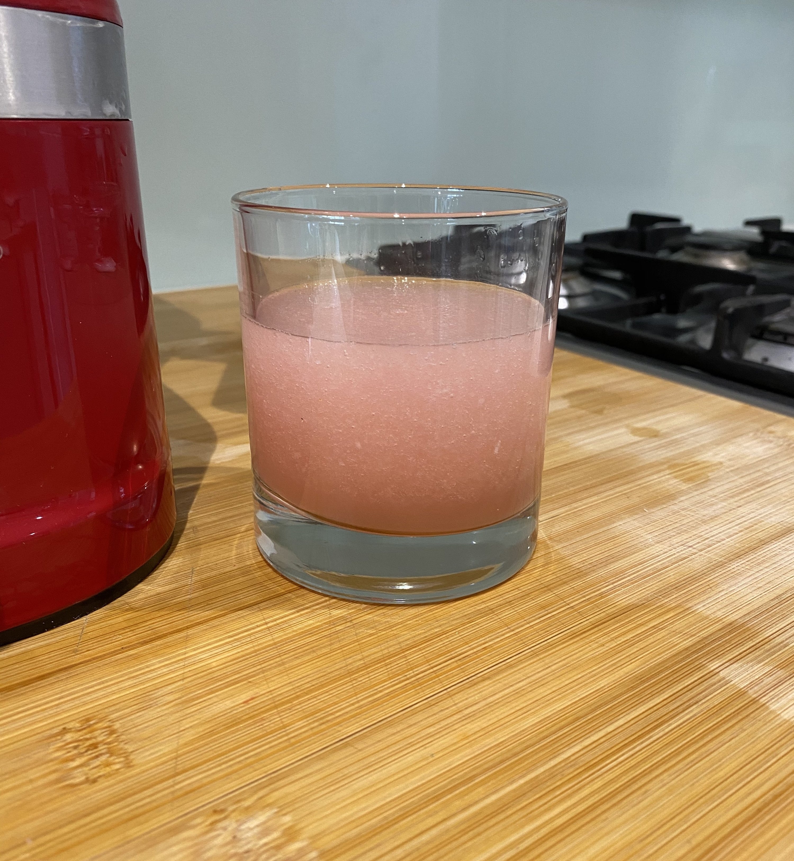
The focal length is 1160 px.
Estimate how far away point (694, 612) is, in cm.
30.5
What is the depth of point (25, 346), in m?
0.275
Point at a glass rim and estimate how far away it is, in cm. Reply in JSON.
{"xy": [257, 206], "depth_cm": 28.8}
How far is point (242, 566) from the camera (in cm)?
32.4
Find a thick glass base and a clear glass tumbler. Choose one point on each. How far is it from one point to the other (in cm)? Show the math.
Thick glass base: at (391, 556), depth ~ 30.3 cm
Clear glass tumbler: at (397, 381), depth ~ 28.6 cm
Offset across the image ~ 4.5 cm
Depth offset = 30.3 - 28.6 = 1.7 cm
Straight-line distance = sqrt(offset across the image**2 + depth offset**2) = sqrt(4.5**2 + 1.7**2) = 4.8 cm
